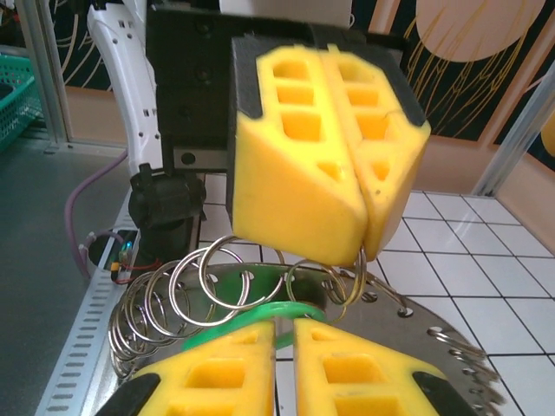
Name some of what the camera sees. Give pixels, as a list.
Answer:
- keyring (217, 282)

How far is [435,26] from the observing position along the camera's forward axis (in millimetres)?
655

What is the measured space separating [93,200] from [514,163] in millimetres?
936

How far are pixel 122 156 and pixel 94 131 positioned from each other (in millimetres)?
346

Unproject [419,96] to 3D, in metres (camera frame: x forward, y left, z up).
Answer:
(0.737, -0.307, 0.249)

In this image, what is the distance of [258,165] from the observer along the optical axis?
0.08m

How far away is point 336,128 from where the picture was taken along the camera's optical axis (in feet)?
0.27

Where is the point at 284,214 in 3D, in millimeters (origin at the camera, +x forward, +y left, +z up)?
(78, -2, -1)

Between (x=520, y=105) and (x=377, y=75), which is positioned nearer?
(x=377, y=75)

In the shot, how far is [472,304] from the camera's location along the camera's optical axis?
0.54 meters

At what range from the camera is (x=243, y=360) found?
0.07m

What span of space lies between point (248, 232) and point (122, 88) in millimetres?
381

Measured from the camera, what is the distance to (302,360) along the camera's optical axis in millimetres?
68

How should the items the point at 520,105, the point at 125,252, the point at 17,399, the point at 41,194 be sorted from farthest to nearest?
the point at 520,105, the point at 41,194, the point at 125,252, the point at 17,399

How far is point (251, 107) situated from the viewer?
0.263 ft

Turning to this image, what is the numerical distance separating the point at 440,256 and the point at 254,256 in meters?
0.34

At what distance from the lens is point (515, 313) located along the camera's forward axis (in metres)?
0.54

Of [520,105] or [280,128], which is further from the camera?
[520,105]
